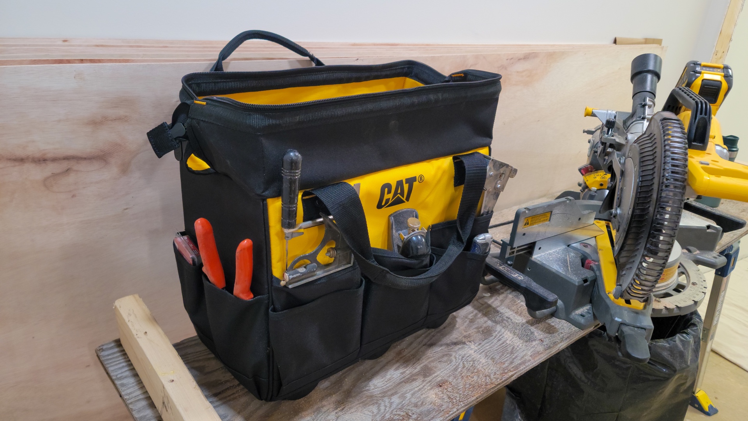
**Question:** Guess how far the red handled tool at x=209, y=252 is from the lens.
**Answer:** 28.7 inches

